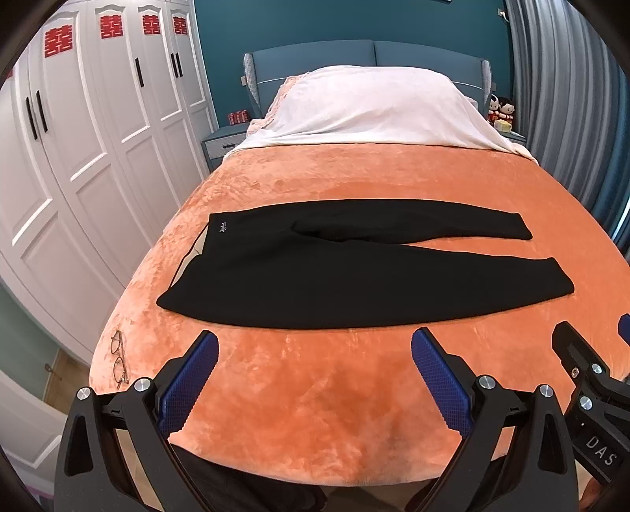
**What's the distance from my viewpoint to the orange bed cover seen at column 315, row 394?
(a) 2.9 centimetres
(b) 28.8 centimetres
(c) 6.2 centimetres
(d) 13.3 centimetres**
b

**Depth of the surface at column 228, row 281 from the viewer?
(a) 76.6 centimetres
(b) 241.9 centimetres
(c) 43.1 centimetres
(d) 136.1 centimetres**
c

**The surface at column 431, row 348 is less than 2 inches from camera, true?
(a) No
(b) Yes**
a

